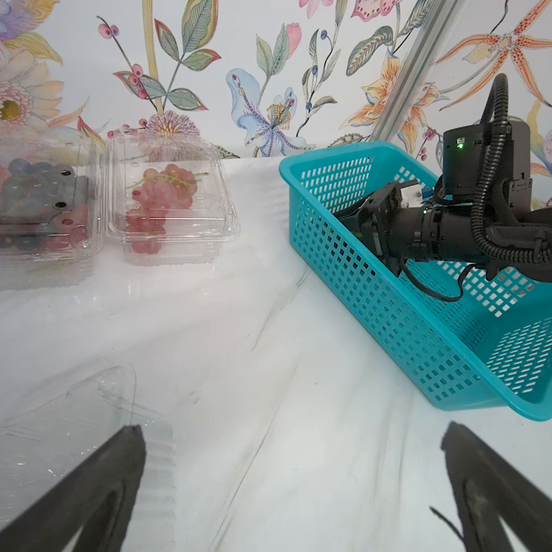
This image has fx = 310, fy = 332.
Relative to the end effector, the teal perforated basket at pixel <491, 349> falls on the right.
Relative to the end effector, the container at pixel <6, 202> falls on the left.
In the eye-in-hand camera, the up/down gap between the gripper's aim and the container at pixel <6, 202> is 18 mm up.
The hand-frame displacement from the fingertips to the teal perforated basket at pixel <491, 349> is 263 mm right, 191 mm down and 262 mm forward.
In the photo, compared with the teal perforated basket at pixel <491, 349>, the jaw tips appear lower.
